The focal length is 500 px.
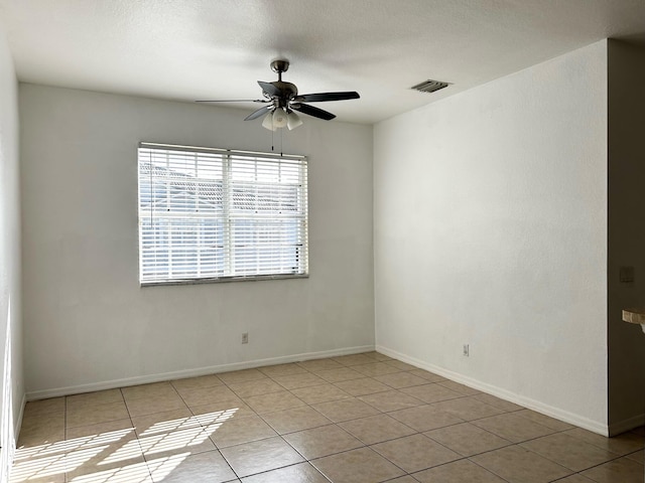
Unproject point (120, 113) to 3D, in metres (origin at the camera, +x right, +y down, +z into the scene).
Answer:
(-1.84, -1.17, 4.52)

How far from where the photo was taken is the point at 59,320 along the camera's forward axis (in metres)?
4.27

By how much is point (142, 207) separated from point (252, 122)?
4.65 ft

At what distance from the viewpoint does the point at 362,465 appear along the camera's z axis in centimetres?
294

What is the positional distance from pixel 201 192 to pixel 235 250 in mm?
671

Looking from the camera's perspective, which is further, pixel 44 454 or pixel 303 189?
pixel 303 189

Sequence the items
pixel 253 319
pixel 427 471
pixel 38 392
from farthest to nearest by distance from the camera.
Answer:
1. pixel 253 319
2. pixel 38 392
3. pixel 427 471

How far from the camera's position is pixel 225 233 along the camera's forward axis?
500 centimetres

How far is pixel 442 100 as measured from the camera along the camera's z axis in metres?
4.77

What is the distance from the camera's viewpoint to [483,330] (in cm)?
432

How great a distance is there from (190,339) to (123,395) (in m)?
0.80

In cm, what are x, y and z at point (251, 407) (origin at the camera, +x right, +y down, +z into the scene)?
(-57, 133, 397)

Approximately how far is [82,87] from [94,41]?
3.65ft

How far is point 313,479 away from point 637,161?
2.99m

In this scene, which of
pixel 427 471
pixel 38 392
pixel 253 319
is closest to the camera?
pixel 427 471

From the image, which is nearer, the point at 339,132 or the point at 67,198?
the point at 67,198

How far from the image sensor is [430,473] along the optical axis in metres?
2.83

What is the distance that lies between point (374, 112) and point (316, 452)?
3.47m

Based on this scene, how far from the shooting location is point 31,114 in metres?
4.18

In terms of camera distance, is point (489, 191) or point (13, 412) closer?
point (13, 412)

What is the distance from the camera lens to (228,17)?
9.66 ft

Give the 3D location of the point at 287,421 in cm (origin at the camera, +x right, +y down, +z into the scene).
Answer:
(-26, 132, 366)

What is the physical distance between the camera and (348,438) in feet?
11.0
